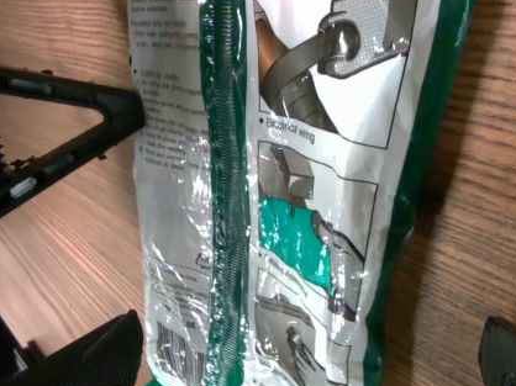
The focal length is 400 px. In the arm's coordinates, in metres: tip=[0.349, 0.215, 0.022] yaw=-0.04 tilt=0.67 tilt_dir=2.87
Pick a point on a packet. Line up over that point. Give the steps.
Packet: at (294, 61)
Where the gripper would land: (351, 302)
Error right in the picture ≈ -0.020 m
Error up in the picture ≈ 0.062 m
Picture right, in the arm's axes = (cos(yaw), sin(yaw)) = (cos(-0.04), sin(-0.04)) = (0.999, -0.040)
Picture up, in the arm's axes = (-sin(yaw), cos(yaw)) = (0.040, 0.999)
Move = error right * picture right + error up * picture up = -0.020 * (0.999, -0.040) + 0.062 * (0.040, 0.999) = (-0.018, 0.063) m
Goal = tip + move = (0.349, 0.215) + (-0.018, 0.063) = (0.331, 0.278) m
Length of the move = sqrt((-0.018)^2 + 0.063^2) = 0.066 m
Already lined up (within 0.02 m)? 0.066 >= 0.02, so no
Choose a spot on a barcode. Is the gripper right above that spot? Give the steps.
Barcode: at (182, 360)
Where the gripper would land: (351, 302)
Error right in the picture ≈ -0.090 m
Error up in the picture ≈ -0.068 m
Picture right, in the arm's axes = (cos(yaw), sin(yaw)) = (cos(-0.04), sin(-0.04)) = (0.999, -0.040)
Picture up, in the arm's axes = (-sin(yaw), cos(yaw)) = (0.040, 0.999)
Move = error right * picture right + error up * picture up = -0.090 * (0.999, -0.040) + (-0.068) * (0.040, 0.999) = (-0.093, -0.064) m
Goal = tip + move = (0.349, 0.215) + (-0.093, -0.064) = (0.256, 0.151) m
Length of the move = sqrt((-0.093)^2 + (-0.064)^2) = 0.113 m
Lined up (within 0.02 m)? 0.113 >= 0.02, so no
